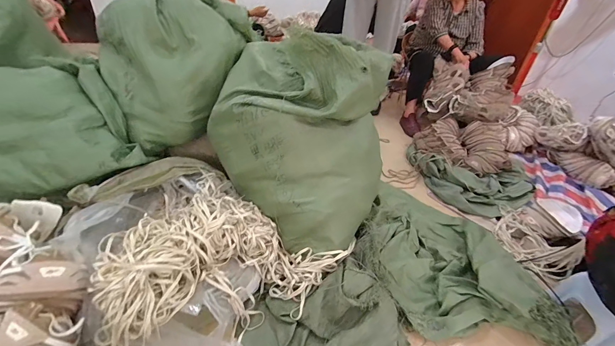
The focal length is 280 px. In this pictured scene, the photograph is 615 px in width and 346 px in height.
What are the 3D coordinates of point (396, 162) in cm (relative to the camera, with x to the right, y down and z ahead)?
(50.4, -5.8, 160.7)

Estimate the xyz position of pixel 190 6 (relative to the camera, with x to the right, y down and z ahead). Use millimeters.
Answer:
(-369, -526, 891)

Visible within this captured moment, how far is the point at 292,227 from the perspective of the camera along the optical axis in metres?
0.865

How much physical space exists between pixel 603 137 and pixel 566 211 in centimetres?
57.7

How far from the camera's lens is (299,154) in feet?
2.761

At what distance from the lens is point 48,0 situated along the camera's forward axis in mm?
1823

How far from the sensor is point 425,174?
143.6 cm

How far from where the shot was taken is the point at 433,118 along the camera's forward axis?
1.870 meters

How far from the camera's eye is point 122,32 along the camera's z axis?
92.9 cm

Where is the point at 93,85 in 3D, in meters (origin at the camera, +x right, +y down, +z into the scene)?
(-0.713, -0.291, 0.942)

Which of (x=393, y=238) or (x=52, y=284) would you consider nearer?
(x=52, y=284)

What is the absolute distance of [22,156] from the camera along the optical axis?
797 millimetres

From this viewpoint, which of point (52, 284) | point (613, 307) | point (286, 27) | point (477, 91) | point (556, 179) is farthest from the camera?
point (286, 27)

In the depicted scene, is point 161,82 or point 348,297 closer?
point 348,297

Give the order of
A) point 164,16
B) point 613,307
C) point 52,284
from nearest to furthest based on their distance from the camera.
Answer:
point 52,284, point 613,307, point 164,16

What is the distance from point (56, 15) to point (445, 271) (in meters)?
2.634

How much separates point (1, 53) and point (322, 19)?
1837 millimetres

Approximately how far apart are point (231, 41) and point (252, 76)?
0.210 meters

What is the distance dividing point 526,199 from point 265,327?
4.306 feet

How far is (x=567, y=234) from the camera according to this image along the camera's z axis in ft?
3.502

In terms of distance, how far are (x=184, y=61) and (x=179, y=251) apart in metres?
0.620

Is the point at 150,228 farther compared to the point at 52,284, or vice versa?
the point at 150,228

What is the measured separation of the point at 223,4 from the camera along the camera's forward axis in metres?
1.008
